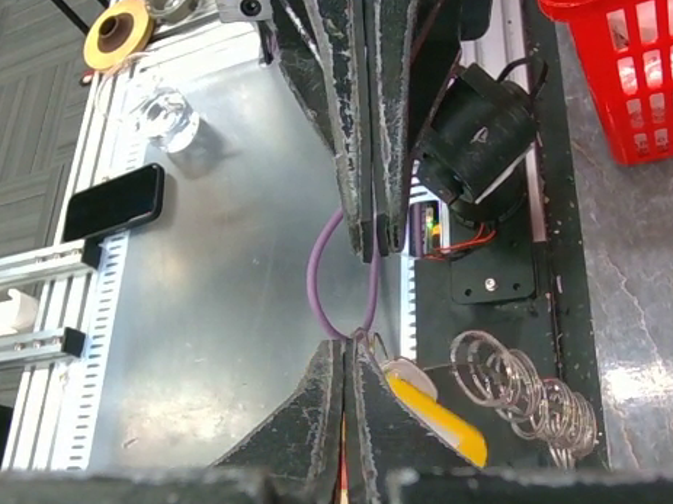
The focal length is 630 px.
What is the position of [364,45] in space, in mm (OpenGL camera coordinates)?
(6, 41, -126)

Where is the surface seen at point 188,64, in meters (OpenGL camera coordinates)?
(-0.192, 0.243, -0.829)

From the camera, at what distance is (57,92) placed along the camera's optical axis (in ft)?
8.151

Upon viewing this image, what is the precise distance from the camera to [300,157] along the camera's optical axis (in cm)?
67.9

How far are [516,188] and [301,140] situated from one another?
25.8 cm

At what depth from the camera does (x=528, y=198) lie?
0.541 meters

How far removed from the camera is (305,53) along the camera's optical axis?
0.174 meters

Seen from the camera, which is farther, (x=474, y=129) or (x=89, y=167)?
(x=89, y=167)

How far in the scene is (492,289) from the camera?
0.516 m

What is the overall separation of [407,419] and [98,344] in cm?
66.3

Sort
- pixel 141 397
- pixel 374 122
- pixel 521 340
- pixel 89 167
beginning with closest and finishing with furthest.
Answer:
pixel 374 122, pixel 521 340, pixel 141 397, pixel 89 167

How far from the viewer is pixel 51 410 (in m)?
0.684

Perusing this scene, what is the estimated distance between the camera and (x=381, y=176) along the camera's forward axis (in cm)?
12.8

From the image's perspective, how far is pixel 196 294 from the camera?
66.2cm

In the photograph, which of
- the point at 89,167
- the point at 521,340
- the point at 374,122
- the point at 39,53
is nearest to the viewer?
the point at 374,122

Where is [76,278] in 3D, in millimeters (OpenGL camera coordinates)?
(-311, -32, -754)

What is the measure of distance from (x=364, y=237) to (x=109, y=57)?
87.1 centimetres

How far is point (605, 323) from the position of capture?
47.6 cm

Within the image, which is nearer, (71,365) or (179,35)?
(71,365)

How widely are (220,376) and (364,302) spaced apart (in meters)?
0.161

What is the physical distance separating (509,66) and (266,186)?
0.276m

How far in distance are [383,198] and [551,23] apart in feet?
1.862

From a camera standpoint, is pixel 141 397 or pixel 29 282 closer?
pixel 141 397
